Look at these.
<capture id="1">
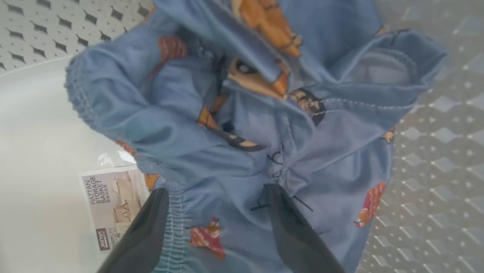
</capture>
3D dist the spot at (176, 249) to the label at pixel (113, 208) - 2.5in
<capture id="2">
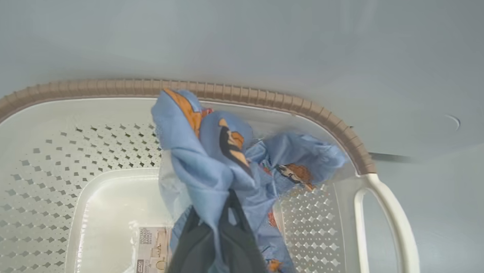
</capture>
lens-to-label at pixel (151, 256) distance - 9.9in
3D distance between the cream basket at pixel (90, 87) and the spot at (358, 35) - 6.2in
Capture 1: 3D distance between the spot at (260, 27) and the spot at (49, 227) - 6.1in
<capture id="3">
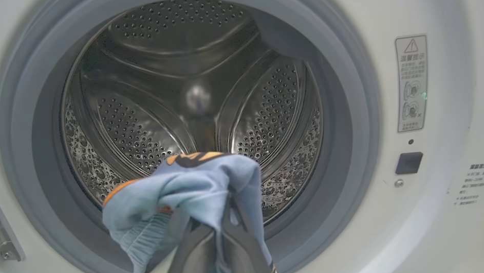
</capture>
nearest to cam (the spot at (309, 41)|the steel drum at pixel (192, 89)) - the spot at (309, 41)
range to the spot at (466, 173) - 10.3in
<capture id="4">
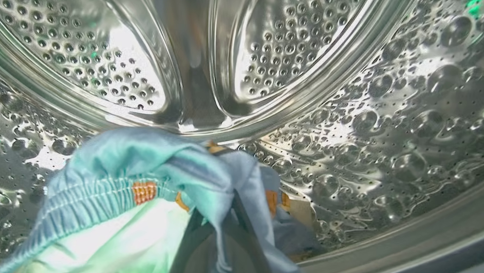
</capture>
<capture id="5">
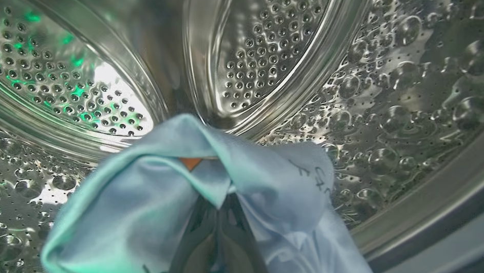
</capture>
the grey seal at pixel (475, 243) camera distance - 4.3in
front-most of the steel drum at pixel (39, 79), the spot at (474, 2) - the spot at (474, 2)
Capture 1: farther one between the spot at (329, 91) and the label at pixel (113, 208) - the label at pixel (113, 208)
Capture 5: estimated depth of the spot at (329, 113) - 12.8in
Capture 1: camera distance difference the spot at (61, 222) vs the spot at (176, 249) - 1.4in
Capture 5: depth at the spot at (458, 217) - 4.6in
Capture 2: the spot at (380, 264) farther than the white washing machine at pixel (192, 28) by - 8.3in
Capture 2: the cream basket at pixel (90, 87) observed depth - 6.2in
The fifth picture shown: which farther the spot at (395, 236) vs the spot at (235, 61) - the spot at (235, 61)
